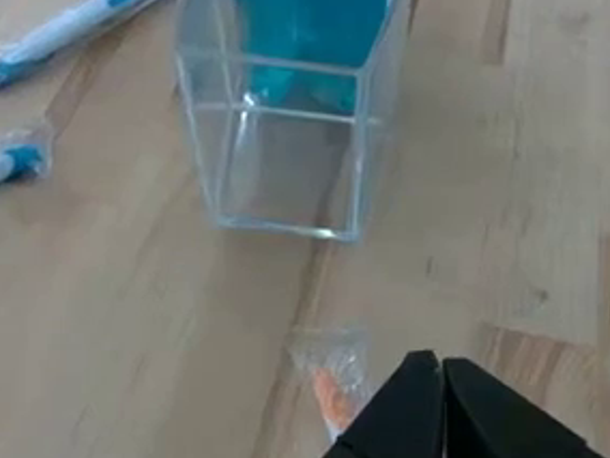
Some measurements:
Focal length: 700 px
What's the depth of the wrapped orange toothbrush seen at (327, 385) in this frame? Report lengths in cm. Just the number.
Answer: 21.6
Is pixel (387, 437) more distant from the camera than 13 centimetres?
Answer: No.
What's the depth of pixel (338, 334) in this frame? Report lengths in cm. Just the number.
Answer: 22.6
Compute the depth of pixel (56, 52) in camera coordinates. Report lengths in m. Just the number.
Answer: 0.305
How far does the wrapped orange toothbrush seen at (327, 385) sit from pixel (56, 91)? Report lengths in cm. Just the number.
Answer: 16.8
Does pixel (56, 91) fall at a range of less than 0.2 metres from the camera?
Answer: No.
